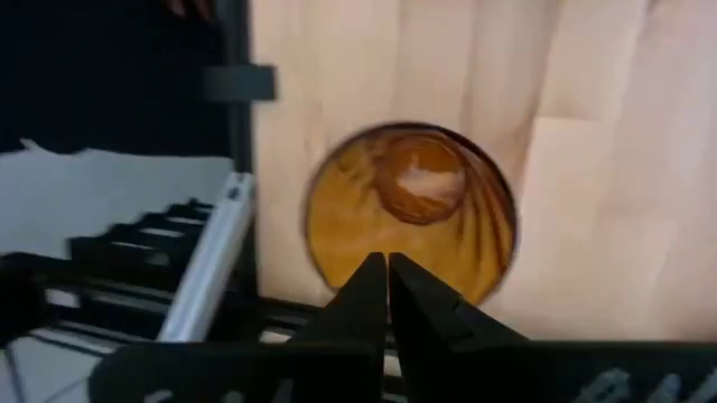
Check: the surface at [612, 176] nearer than 16 cm to camera? nope
What is the distance between the camera and the surface at [709, 289]? (in cm) Its depth is about 23.0 cm.
Guess how far the cup at [411, 213] is from the lens. (in cm) Maybe 25.7 cm.
Which is the more faraway one, the surface at [283, 260] or the surface at [324, 55]? The surface at [283, 260] lies farther out.
How far would I have to move to get from the surface at [283, 260] to the cup at [411, 213] in a straight line? (in cm) Around 11.0 cm.
Estimate depth: the surface at [130, 299]. (in cm) Roughly 31.1 cm from the viewpoint.
What depth does the camera see the surface at [655, 289] at? (in cm) I'd say 23.7 cm.
What's the camera's distance to the surface at [295, 156]? (in cm) 26.6 cm from the camera.
